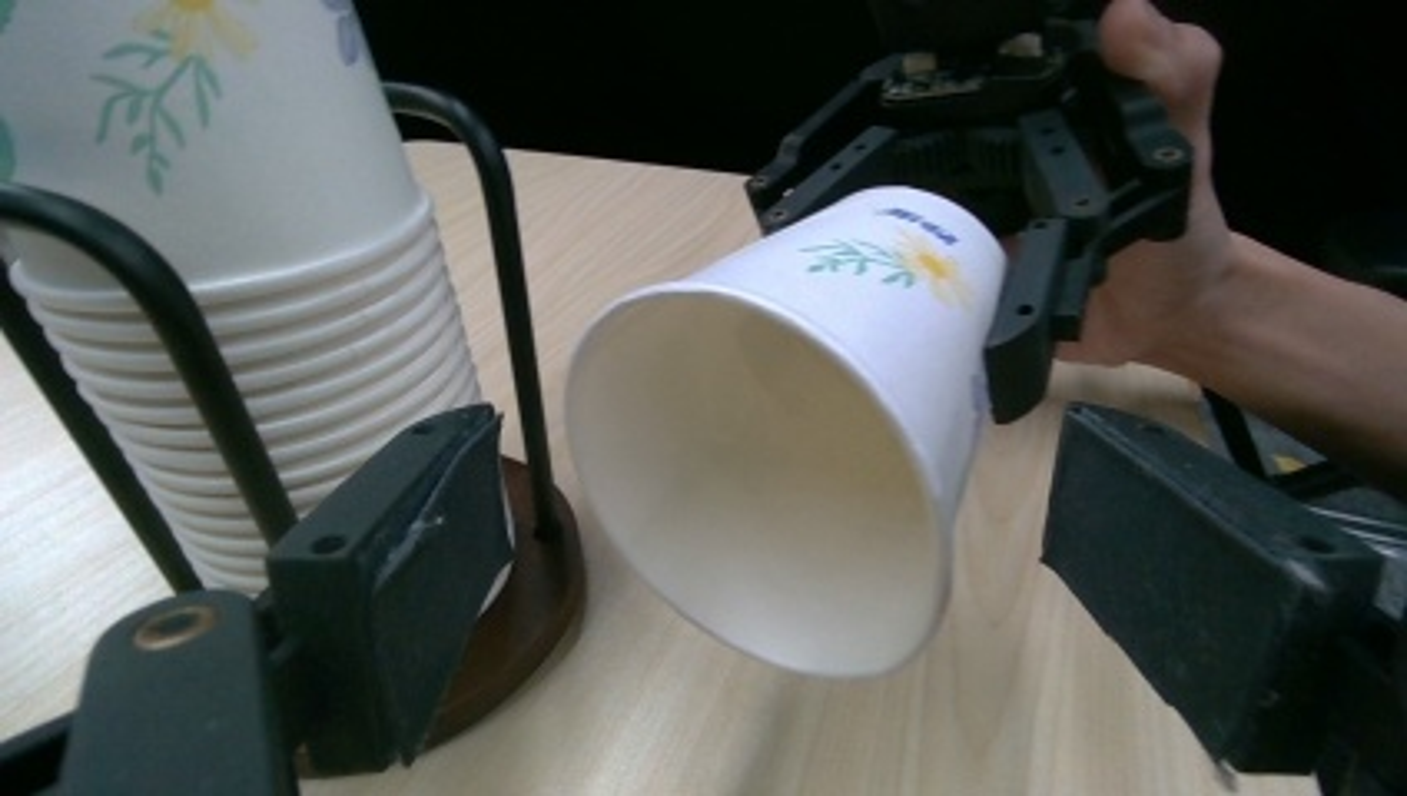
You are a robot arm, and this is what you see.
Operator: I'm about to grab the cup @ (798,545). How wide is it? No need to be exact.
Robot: Approximately 6 cm
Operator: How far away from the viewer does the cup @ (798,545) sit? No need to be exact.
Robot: Approximately 12 cm
